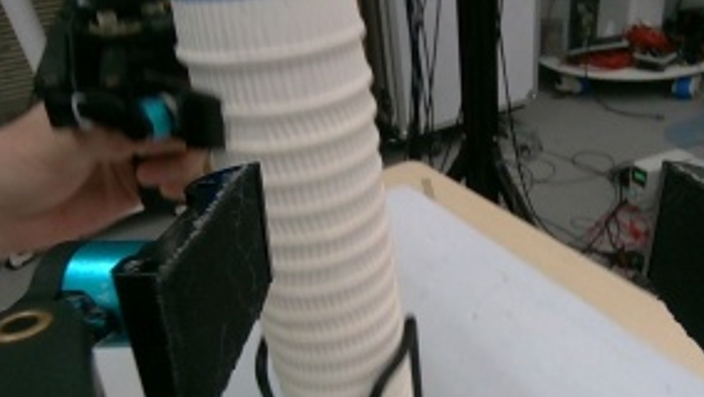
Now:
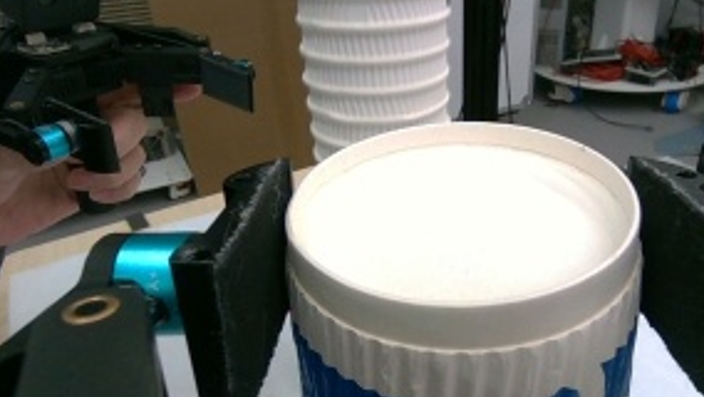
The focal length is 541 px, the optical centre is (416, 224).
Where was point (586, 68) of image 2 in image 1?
[592, 57]
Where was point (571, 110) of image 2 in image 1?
[579, 101]
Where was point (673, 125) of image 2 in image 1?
[684, 112]
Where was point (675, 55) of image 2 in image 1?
[685, 39]
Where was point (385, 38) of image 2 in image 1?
[293, 157]
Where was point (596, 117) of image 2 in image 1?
[604, 108]
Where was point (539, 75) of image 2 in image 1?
[544, 66]
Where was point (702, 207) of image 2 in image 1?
on the gripper
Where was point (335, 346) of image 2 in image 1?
moved
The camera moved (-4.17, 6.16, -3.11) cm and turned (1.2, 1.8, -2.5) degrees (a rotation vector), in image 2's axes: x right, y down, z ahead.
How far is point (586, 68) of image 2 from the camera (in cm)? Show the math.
Same point in image 1: (592, 57)
Lens distortion: small
Without the rotation = (592, 57) rotated by (-1.2, -1.8, 2.5) degrees = (579, 78)
Parallax in y = 78 - 68 = 10 px
Pixels from centre = 78 - 224 = -146 px
Depth = (focal length · move down - pixels from centre · move ahead) / parallax = (541 · 6.16 - (-146) · (-3.11)) / 10 = (3332.56 - 454.06) / 10 = 2878.5 / 10 = 287.9 cm
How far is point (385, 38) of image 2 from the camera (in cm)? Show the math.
Same point in image 1: (293, 157)
Lens distortion: small
Without the rotation = (293, 157) rotated by (-1.2, -1.8, 2.5) degrees = (278, 162)
Parallax in y = 162 - 38 = 124 px
Pixels from centre = 162 - 224 = -62 px
Depth = (focal length · move down - pixels from centre · move ahead) / parallax = (541 · 6.16 - (-62) · (-3.11)) / 124 = (3332.56 - 192.82) / 124 = 3139.74 / 124 = 25.3 cm
